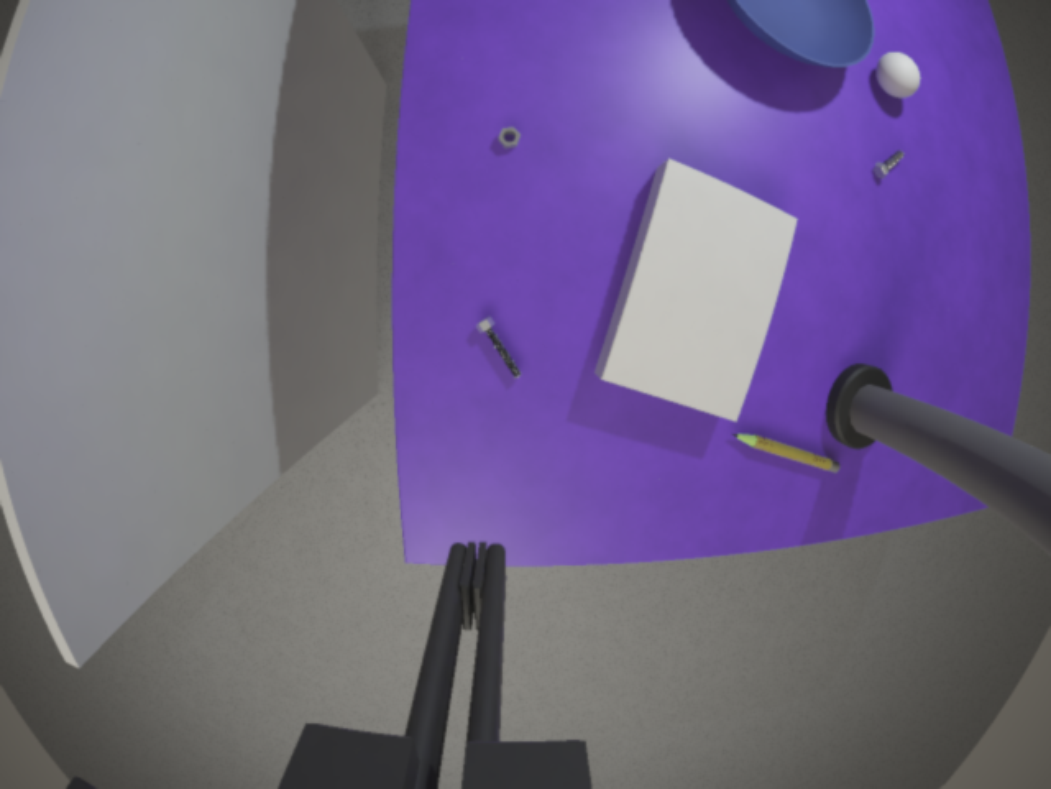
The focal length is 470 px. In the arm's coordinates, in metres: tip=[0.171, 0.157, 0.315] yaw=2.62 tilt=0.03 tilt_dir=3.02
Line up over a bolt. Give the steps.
Bolt: at (498, 346)
Spot straight below the gripper: (498, 366)
Offset right in the picture ≈ 0.000 m
Offset up in the picture ≈ 0.017 m
Picture right, in the arm's axes = (cos(yaw), sin(yaw)) = (cos(2.62), sin(2.62)) = (-0.867, 0.498)
Picture up, in the arm's axes = (-sin(yaw), cos(yaw)) = (-0.498, -0.867)
Move = offset right × picture right + offset up × picture up = 0.000 × (-0.867, 0.498) + 0.017 × (-0.498, -0.867) = (-0.008, -0.015) m
New position = tip + move = (0.171, 0.157) + (-0.008, -0.015) = (0.163, 0.142) m
Distance to move = √((-0.008)² + (-0.015)²) = 0.017 m
Lined up before the move (within 0.02 m)? 0.017 < 0.02, so yes
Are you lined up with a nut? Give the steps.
Nut: at (513, 132)
Spot straight below the gripper: (498, 366)
Offset right in the picture ≈ 0.014 m
Offset up in the picture ≈ 0.199 m
Picture right, in the arm's axes = (cos(yaw), sin(yaw)) = (cos(2.62), sin(2.62)) = (-0.867, 0.498)
Picture up, in the arm's axes = (-sin(yaw), cos(yaw)) = (-0.498, -0.867)
Move = offset right × picture right + offset up × picture up = 0.014 × (-0.867, 0.498) + 0.199 × (-0.498, -0.867) = (-0.111, -0.166) m
New position = tip + move = (0.171, 0.157) + (-0.111, -0.166) = (0.060, -0.009) m
Distance to move = √((-0.111)² + (-0.166)²) = 0.200 m
Lined up (within 0.02 m)? 0.200 ≥ 0.02, so no
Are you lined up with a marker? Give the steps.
Marker: at (789, 452)
Spot straight below the gripper: (498, 366)
Offset right in the picture ≈ 0.282 m
Offset up in the picture ≈ -0.086 m
Picture right, in the arm's axes = (cos(yaw), sin(yaw)) = (cos(2.62), sin(2.62)) = (-0.867, 0.498)
Picture up, in the arm's axes = (-sin(yaw), cos(yaw)) = (-0.498, -0.867)
Move = offset right × picture right + offset up × picture up = 0.282 × (-0.867, 0.498) + (-0.086) × (-0.498, -0.867) = (-0.202, 0.215) m
New position = tip + move = (0.171, 0.157) + (-0.202, 0.215) = (-0.031, 0.372) m
Distance to move = √((-0.202)² + 0.215²) = 0.295 m
Lined up (within 0.02 m)? 0.295 ≥ 0.02, so no
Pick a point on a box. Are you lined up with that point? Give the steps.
Box: at (697, 293)
Spot straight below the gripper: (498, 366)
Offset right in the picture ≈ 0.162 m
Offset up in the picture ≈ 0.063 m
Picture right, in the arm's axes = (cos(yaw), sin(yaw)) = (cos(2.62), sin(2.62)) = (-0.867, 0.498)
Picture up, in the arm's axes = (-sin(yaw), cos(yaw)) = (-0.498, -0.867)
Move = offset right × picture right + offset up × picture up = 0.162 × (-0.867, 0.498) + 0.063 × (-0.498, -0.867) = (-0.172, 0.026) m
New position = tip + move = (0.171, 0.157) + (-0.172, 0.026) = (-0.001, 0.183) m
Distance to move = √((-0.172)² + 0.026²) = 0.174 m
Lined up (within 0.02 m)? 0.174 ≥ 0.02, so no
